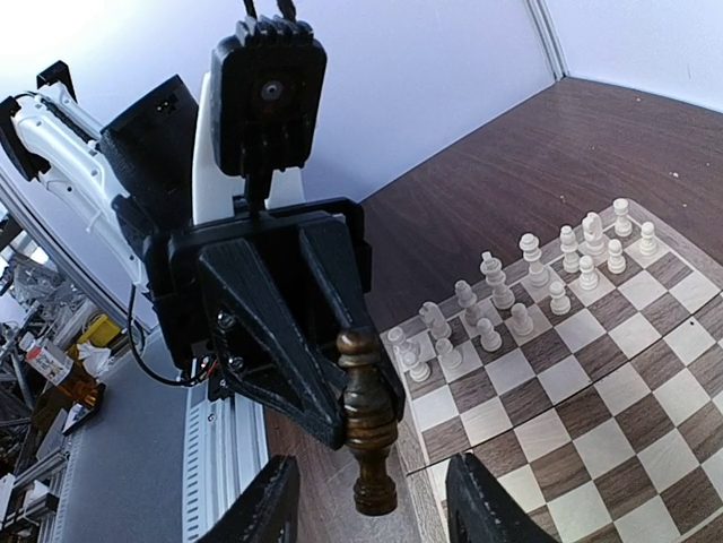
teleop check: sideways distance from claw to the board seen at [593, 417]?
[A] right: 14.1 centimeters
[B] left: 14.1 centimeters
A
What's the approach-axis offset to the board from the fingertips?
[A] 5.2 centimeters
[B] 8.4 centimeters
B
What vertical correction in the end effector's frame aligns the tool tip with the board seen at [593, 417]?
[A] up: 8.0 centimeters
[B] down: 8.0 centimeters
B
